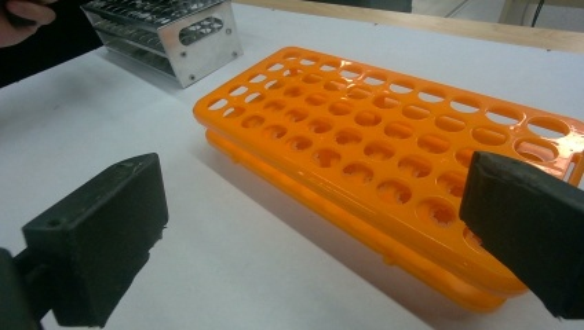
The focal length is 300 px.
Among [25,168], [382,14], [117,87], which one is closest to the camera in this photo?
[25,168]

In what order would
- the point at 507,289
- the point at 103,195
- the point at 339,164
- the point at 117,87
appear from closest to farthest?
the point at 103,195 < the point at 507,289 < the point at 339,164 < the point at 117,87

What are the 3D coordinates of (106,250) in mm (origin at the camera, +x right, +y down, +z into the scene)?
(-40, 19, 64)

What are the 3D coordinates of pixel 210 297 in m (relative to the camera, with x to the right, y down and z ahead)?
(-0.049, 0.081, 0.181)

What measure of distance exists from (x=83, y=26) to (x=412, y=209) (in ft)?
2.160

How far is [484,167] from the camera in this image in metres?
0.074

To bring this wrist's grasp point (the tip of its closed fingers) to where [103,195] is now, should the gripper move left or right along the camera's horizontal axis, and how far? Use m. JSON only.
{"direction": "left", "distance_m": 0.050}

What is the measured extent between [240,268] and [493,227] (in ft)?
0.500

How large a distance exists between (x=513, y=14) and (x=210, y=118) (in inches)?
60.97

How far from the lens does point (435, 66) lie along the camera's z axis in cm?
32.0

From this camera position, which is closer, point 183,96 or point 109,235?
point 109,235

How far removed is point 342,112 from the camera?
0.215 metres

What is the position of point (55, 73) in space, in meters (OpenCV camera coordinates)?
(-0.365, -0.141, 0.459)

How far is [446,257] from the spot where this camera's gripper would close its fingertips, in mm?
71

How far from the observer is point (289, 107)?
0.222m

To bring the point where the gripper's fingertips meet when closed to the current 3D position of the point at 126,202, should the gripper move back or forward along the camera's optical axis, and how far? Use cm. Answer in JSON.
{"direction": "back", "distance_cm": 4.2}

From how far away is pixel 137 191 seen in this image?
0.243 feet

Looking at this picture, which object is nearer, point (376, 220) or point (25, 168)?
point (376, 220)

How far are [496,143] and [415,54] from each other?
0.210 m

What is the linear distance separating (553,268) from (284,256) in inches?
5.86

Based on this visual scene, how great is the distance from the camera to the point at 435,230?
13.6 cm

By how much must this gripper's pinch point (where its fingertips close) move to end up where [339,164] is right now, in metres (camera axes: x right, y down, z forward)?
(0.019, -0.007, 0.062)

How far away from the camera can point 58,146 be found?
320mm

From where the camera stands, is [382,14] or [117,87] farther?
[382,14]

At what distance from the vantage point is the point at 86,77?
434 mm

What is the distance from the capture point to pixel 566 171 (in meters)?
0.149

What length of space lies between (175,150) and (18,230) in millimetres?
138
